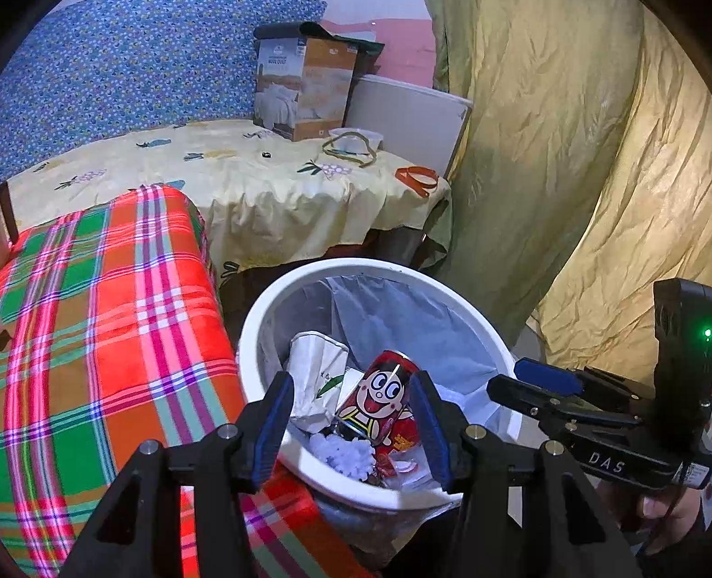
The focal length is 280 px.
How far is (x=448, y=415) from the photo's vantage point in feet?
0.278

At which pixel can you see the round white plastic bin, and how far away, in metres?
(263, 311), 0.209 metres

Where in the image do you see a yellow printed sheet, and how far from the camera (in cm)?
(263, 183), 59.7 cm

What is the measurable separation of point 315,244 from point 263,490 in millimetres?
640

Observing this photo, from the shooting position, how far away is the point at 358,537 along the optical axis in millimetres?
161

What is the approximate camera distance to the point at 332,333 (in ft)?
1.074

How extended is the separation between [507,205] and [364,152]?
22.65 inches

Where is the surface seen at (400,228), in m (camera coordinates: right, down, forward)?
(0.170, -0.231, 1.043)

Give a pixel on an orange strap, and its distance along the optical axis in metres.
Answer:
[418,179], 0.874 metres

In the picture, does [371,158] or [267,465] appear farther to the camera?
[371,158]

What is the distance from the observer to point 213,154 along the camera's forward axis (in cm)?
74.2

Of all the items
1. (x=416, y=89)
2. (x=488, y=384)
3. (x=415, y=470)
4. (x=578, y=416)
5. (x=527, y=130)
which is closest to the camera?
(x=578, y=416)

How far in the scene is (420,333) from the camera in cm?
31.8

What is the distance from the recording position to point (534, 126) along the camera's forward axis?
659mm

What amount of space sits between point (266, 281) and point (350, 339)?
17.55 inches

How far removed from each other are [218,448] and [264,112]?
1483mm

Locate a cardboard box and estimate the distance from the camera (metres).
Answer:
[304, 88], 0.944 metres

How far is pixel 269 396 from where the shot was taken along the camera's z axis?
3.77 inches

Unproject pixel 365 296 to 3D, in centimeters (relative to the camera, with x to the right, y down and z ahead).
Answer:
(1.1, 0.8, 31.7)

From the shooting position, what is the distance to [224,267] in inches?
23.12

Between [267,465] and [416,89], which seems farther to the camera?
[416,89]
